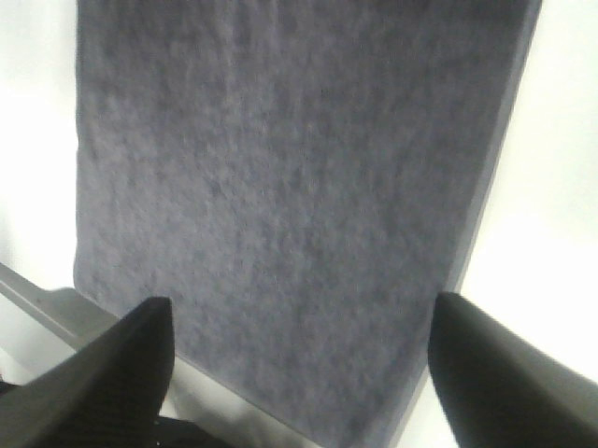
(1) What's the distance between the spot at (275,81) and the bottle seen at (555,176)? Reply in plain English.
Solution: I don't see the bottle anywhere in the frame.
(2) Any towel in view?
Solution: Yes.
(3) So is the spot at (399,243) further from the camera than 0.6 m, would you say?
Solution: No.
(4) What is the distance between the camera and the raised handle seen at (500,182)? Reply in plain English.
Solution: I don't see the raised handle anywhere in the frame.
